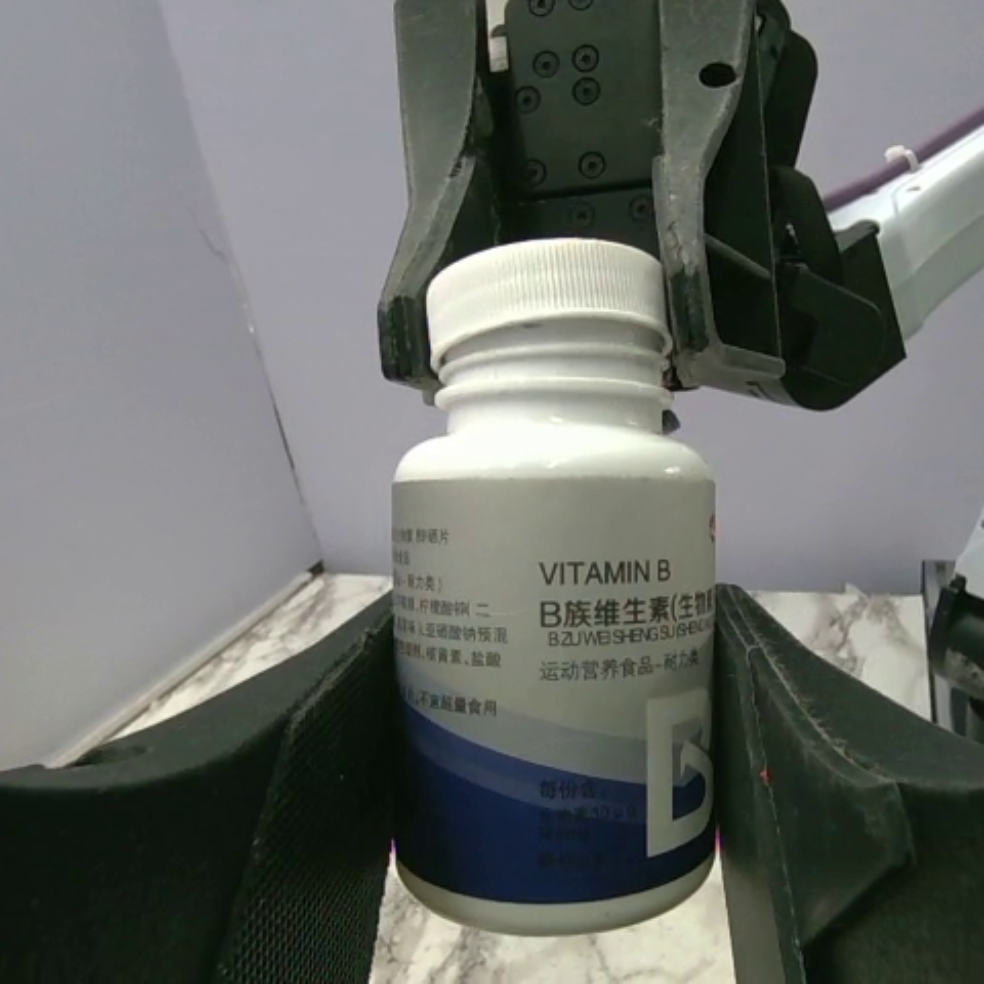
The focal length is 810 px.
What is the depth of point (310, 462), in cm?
100.6
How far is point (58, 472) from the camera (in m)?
0.721
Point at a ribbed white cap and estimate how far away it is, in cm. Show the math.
Pixel: (527, 281)
Edges: (427, 309), (662, 292)
Size in the image = sqrt((662 - 427)**2 + (309 - 292)**2) = 236 px
Physical size ~ 3.5 cm
Distance from the camera = focal length * physical size / size in the image = 810 * 3.5 / 236 = 12.0 cm
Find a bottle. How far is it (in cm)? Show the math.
Pixel: (556, 579)
Edges: (549, 240), (558, 933)
Size in the image = sqrt((558 - 549)**2 + (933 - 240)**2) = 693 px
Physical size ~ 9.2 cm
Distance from the camera = focal length * physical size / size in the image = 810 * 9.2 / 693 = 10.8 cm
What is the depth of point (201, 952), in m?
0.067
